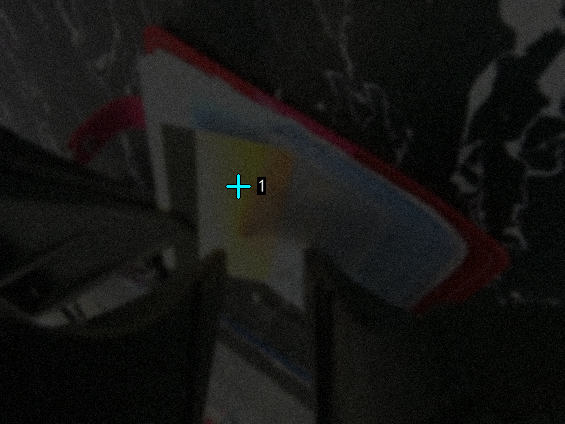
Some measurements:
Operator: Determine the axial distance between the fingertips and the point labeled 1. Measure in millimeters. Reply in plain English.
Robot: Around 17 mm forward.
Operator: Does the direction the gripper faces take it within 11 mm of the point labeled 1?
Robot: no
